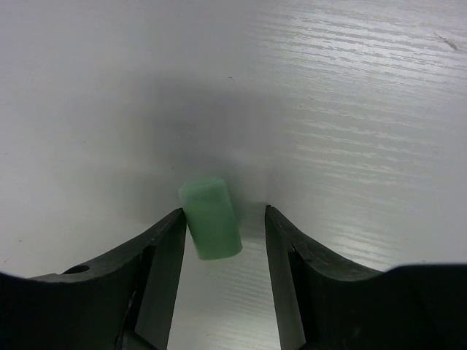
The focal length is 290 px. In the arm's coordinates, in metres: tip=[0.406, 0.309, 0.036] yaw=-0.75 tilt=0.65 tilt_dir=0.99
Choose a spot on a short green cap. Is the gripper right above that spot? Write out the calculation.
Short green cap: at (210, 217)
Going straight down, the gripper lands at: (224, 214)
Gap right in the picture ≈ -0.006 m
Gap up in the picture ≈ 0.000 m
Picture right, in the arm's axes = (cos(yaw), sin(yaw)) = (cos(-0.75), sin(-0.75)) = (0.732, -0.682)
Picture up, in the arm's axes = (-sin(yaw), cos(yaw)) = (0.682, 0.732)
Move = gap right × picture right + gap up × picture up = -0.006 × (0.732, -0.682) + 0.000 × (0.682, 0.732) = (-0.004, 0.004) m
New position = tip + move = (0.406, 0.309) + (-0.004, 0.004) = (0.402, 0.313) m
Distance to move = √((-0.004)² + 0.004²) = 0.006 m
Lined up (within 0.02 m)? 0.006 < 0.02, so yes
